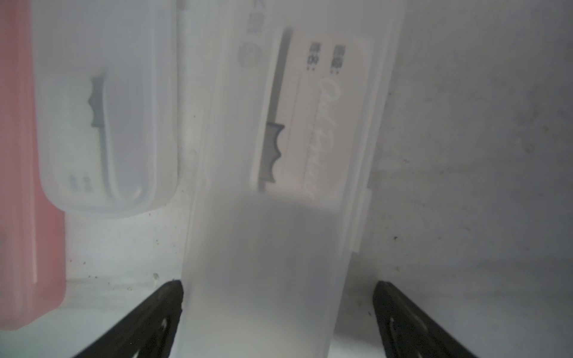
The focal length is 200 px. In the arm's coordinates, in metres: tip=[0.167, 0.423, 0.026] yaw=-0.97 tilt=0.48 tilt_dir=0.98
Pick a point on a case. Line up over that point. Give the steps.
Case: at (104, 45)
Where the gripper would land: (284, 283)
Error right in the image ≈ -0.093 m
Error up in the image ≈ 0.115 m
Image right, in the arm's axes = (cos(yaw), sin(yaw)) = (cos(-0.97), sin(-0.97)) = (0.565, -0.825)
Image up, in the arm's axes = (-sin(yaw), cos(yaw)) = (0.825, 0.565)
Move = error right × image right + error up × image up = -0.093 × (0.565, -0.825) + 0.115 × (0.825, 0.565) = (0.042, 0.142) m
Goal = tip + move = (0.167, 0.423) + (0.042, 0.142) = (0.209, 0.565) m
Length of the move = √(0.042² + 0.142²) = 0.148 m
Lined up to begin with (within 0.02 m)? 0.148 ≥ 0.02, so no
